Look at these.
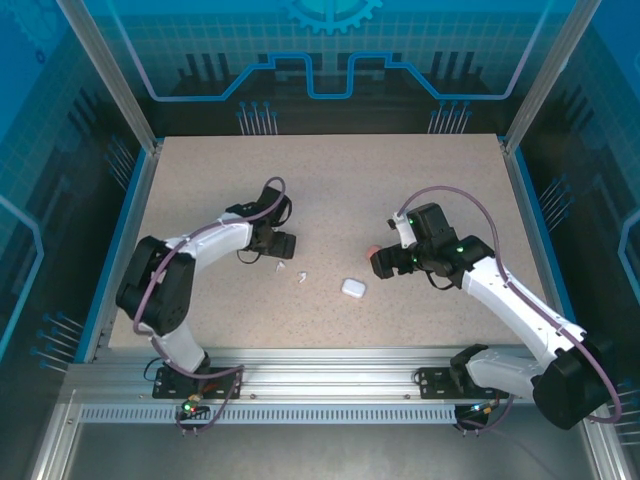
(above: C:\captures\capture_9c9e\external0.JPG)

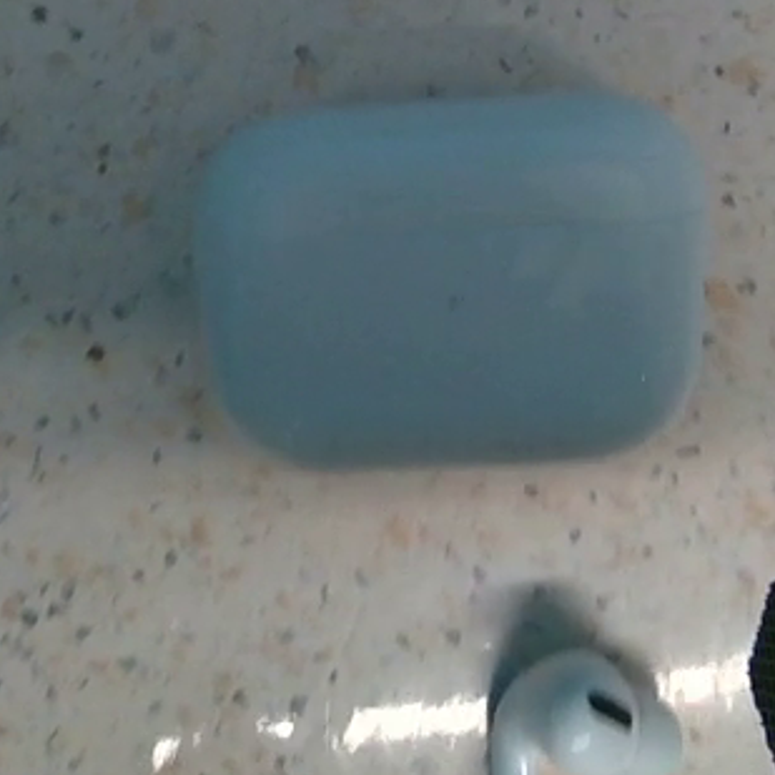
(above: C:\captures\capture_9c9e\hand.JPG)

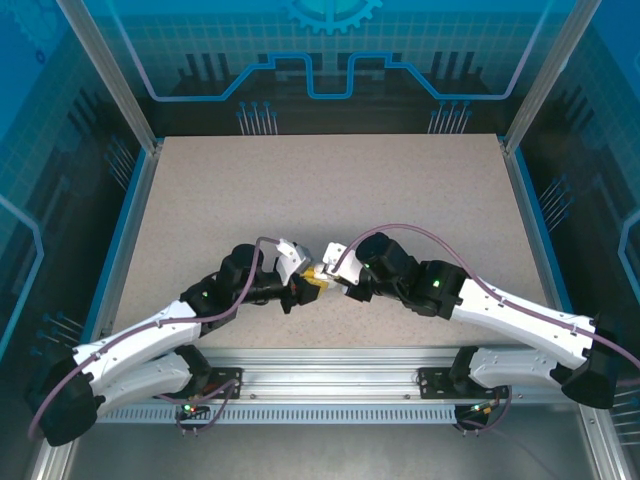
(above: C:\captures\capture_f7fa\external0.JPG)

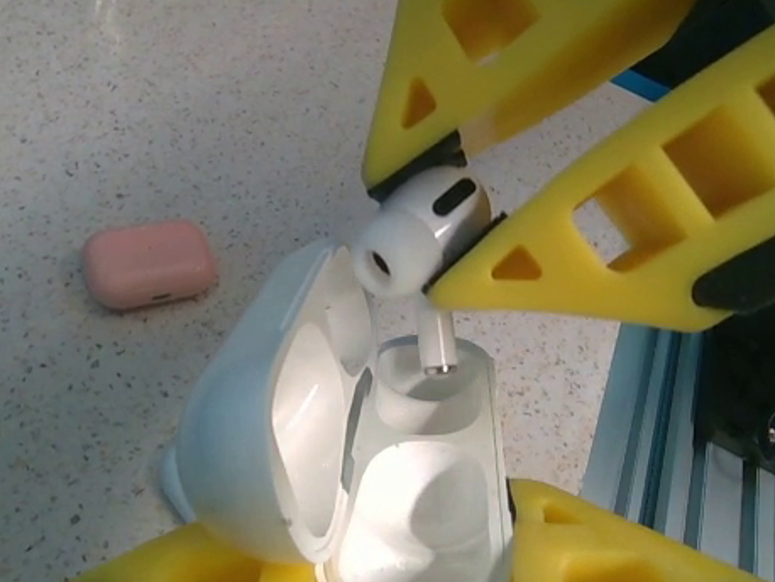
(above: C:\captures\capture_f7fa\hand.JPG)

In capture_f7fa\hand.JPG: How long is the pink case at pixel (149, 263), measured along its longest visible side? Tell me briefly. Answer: 5.9 cm end to end.
